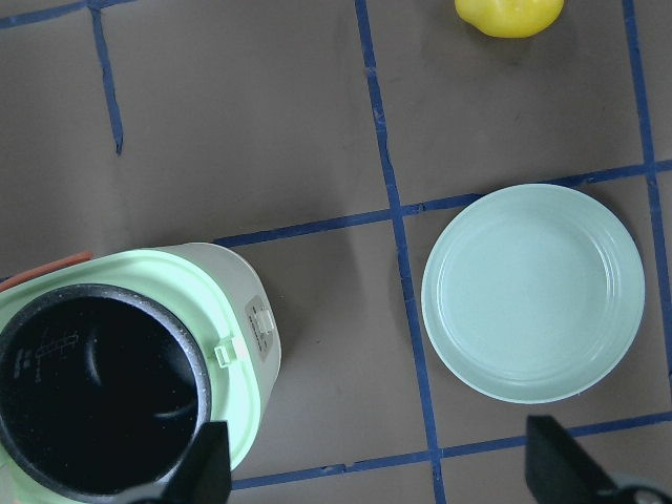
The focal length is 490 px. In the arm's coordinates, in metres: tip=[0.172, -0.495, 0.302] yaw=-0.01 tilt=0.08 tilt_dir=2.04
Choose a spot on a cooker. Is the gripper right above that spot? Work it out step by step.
Cooker: at (126, 390)
Going straight down, the gripper lands at: (363, 304)
Error right in the image ~ -0.199 m
Error up in the image ~ -0.059 m
Image right, in the arm's axes = (cos(yaw), sin(yaw)) = (cos(-0.01), sin(-0.01)) = (1.000, -0.010)
Image up, in the arm's axes = (-sin(yaw), cos(yaw)) = (0.010, 1.000)
Move = error right * image right + error up * image up = -0.199 * (1.000, -0.010) + (-0.059) * (0.010, 1.000) = (-0.200, -0.057) m
Target = tip + move = (0.172, -0.495) + (-0.200, -0.057) = (-0.028, -0.552) m
Length of the move = sqrt((-0.200)**2 + (-0.057)**2) = 0.208 m
Lined up (within 0.02 m)? 0.208 >= 0.02, so no
